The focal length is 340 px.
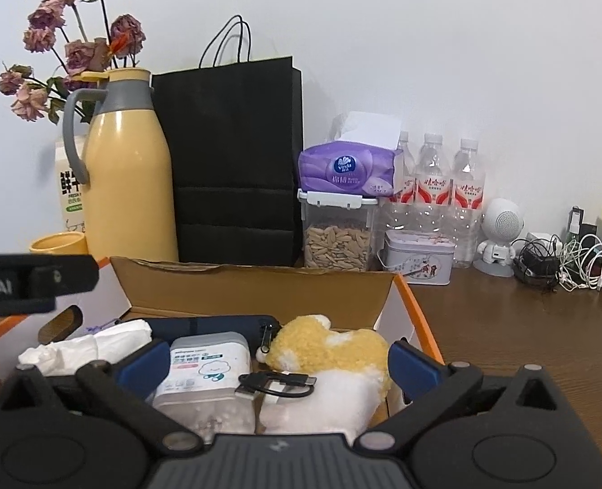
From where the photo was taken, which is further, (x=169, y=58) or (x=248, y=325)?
(x=169, y=58)

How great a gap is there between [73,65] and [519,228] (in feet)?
2.572

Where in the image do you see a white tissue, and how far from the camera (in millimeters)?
(90, 344), 202 millimeters

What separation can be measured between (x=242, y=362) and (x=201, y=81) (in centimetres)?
44.4

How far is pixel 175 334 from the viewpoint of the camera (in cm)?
25.1

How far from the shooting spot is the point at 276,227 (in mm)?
510

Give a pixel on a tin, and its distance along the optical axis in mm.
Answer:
(419,258), 470 mm

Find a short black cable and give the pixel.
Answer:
(275, 385)

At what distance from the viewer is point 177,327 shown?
255mm

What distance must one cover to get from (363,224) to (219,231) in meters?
0.226

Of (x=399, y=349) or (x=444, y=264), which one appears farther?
(x=444, y=264)

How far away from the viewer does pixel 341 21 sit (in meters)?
0.502

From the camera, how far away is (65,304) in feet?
0.867

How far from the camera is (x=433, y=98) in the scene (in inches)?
20.47

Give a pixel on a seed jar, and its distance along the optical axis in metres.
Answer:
(338, 240), 0.478 metres

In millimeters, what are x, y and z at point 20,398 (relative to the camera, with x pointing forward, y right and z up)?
(57, -72, -39)

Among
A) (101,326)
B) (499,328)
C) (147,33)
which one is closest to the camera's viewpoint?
(101,326)

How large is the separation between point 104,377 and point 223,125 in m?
0.472

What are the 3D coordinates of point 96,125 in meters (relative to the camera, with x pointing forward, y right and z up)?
(0.367, -0.269, 0.163)

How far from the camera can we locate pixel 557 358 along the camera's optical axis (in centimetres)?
27.8

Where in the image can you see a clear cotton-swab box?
(207, 371)

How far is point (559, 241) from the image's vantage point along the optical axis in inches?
19.50

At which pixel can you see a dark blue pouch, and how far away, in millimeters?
(207, 326), 257 millimeters
